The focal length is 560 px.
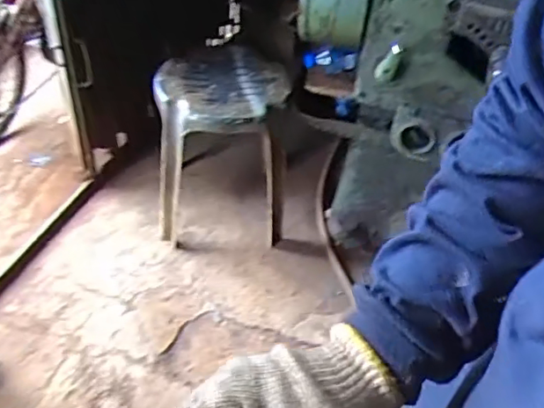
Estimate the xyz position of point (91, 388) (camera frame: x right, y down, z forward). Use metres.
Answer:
(-0.390, 0.398, 1.199)

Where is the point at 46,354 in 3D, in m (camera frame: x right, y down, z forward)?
(-0.507, 0.339, 1.247)

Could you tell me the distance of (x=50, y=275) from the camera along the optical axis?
1.384 metres

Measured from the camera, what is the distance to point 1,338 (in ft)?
4.117

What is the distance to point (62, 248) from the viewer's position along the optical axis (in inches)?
56.61

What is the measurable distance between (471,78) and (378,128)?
0.272 m

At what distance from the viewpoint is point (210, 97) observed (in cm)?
121.7

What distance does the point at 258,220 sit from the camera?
5.247ft

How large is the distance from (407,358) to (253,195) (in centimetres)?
135.6

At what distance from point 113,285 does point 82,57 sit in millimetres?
550

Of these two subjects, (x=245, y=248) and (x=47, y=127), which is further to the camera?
(x=47, y=127)

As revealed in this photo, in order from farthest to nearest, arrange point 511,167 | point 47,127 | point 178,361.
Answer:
1. point 47,127
2. point 178,361
3. point 511,167

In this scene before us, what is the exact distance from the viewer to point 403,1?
987 millimetres

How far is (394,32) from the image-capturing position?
1030 millimetres

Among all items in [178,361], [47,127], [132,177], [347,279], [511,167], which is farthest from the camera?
[47,127]

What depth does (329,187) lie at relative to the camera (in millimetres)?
1543

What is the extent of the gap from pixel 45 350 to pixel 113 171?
0.587 m

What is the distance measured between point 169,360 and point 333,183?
0.640 m

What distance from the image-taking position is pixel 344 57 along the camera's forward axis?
1.297 meters

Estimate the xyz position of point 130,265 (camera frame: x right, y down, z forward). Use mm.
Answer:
(-355, 154, 1397)

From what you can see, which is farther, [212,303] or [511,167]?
[212,303]

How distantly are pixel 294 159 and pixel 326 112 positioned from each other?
16.75 inches

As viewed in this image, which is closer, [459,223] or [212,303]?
[459,223]
